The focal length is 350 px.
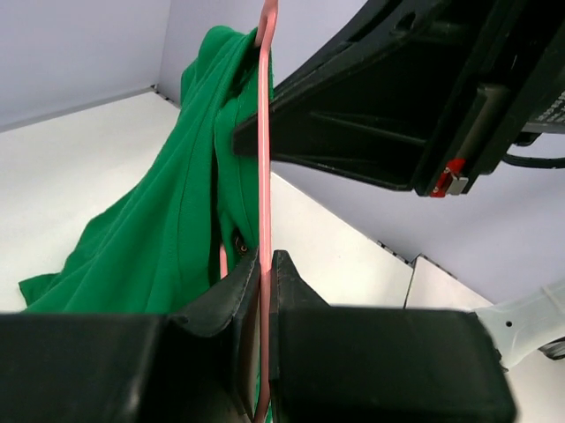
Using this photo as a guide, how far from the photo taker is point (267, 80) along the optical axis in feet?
0.477

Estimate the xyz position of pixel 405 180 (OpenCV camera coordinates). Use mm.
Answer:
(54, -16, 147)

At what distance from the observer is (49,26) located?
54.8 cm

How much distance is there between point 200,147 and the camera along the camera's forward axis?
16.4 centimetres

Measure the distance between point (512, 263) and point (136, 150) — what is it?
0.753 metres

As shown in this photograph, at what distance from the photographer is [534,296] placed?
1.282 feet

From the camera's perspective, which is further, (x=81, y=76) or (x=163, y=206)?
(x=81, y=76)

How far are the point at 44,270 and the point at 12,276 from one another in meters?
0.032

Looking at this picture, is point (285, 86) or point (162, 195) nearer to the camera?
point (285, 86)

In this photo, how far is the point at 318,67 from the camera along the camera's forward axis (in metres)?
0.138

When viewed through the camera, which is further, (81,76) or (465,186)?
(81,76)

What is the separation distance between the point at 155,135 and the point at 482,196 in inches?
25.21

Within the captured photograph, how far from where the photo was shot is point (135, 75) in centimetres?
76.6

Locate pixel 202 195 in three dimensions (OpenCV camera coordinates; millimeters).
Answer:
(-36, -10, 165)

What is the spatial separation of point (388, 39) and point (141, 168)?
568 millimetres

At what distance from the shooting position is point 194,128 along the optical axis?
0.167 metres

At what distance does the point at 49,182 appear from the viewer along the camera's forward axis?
515mm

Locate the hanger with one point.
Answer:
(263, 176)
